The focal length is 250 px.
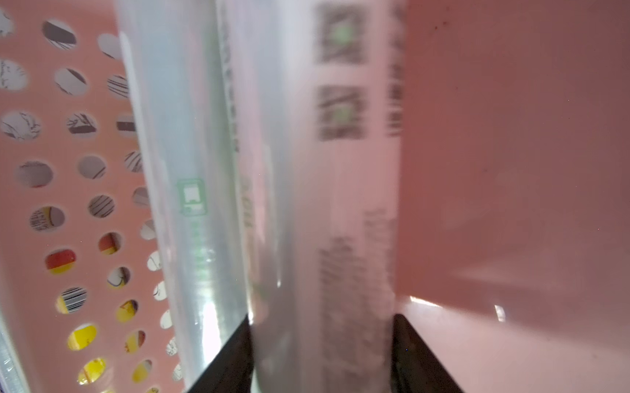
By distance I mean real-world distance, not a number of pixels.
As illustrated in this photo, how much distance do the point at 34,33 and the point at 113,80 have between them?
0.023 m

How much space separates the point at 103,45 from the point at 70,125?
0.033 metres

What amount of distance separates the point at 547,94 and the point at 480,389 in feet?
0.361

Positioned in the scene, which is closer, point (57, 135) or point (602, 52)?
point (602, 52)

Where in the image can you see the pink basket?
[529,126]

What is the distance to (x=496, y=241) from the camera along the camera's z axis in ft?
0.291

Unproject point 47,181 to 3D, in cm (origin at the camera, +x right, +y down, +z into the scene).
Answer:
(-9.7, -0.5, 9.2)

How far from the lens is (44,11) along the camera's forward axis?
3.45 inches

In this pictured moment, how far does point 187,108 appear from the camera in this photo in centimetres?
8.0

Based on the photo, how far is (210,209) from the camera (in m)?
0.086

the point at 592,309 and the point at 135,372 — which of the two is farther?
the point at 135,372

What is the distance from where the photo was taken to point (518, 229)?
85 millimetres

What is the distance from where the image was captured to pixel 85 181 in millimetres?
101

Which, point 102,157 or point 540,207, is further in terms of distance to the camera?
point 102,157

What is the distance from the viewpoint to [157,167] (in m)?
0.085

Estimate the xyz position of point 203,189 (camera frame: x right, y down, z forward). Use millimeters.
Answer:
(-37, -2, 84)

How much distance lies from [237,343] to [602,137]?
125 millimetres

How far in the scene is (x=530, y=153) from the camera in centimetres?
7.8
